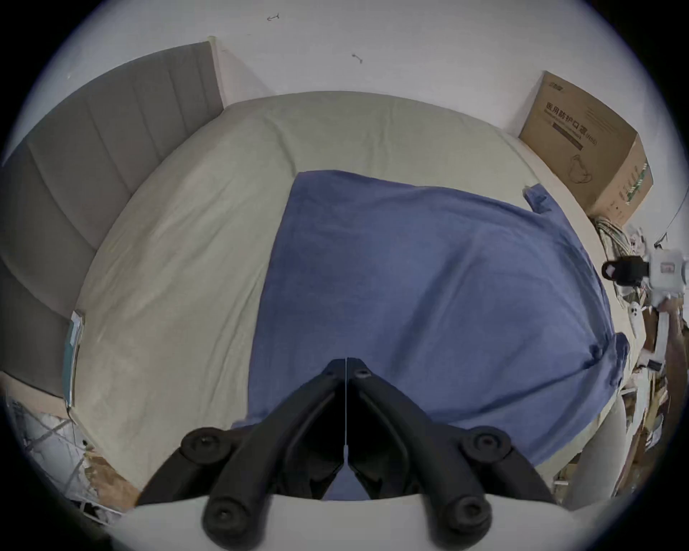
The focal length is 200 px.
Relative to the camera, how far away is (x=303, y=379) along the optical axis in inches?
5.82

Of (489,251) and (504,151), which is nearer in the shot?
(489,251)

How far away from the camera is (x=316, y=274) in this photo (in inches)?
7.64

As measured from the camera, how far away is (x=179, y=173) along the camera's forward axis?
30.3 centimetres

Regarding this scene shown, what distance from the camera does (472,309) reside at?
18.4 centimetres

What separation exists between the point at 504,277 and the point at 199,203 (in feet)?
1.439

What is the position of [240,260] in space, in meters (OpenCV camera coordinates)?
(-0.112, -0.017, 0.201)

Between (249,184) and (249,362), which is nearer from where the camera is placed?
(249,362)

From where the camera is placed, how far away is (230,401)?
135mm

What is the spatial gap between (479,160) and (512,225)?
0.715ft

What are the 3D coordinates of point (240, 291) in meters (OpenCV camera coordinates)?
(-0.102, 0.015, 0.184)

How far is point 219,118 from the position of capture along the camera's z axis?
50.0 cm

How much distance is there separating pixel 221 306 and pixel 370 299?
5.72 inches

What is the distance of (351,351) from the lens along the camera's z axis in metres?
0.161

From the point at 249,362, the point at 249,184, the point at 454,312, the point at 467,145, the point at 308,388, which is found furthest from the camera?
the point at 467,145

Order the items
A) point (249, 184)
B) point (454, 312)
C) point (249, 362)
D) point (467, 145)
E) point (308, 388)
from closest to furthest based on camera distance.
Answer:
point (308, 388), point (249, 362), point (454, 312), point (249, 184), point (467, 145)

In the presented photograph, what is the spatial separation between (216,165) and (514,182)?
25.40 inches

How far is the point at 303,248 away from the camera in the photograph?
0.208 metres

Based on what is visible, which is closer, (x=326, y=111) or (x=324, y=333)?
(x=324, y=333)

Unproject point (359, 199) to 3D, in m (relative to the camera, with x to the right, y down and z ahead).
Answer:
(0.018, -0.099, 0.250)

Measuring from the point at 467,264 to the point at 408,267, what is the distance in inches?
3.09

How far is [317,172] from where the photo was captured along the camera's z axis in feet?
0.912

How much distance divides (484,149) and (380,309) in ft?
1.886
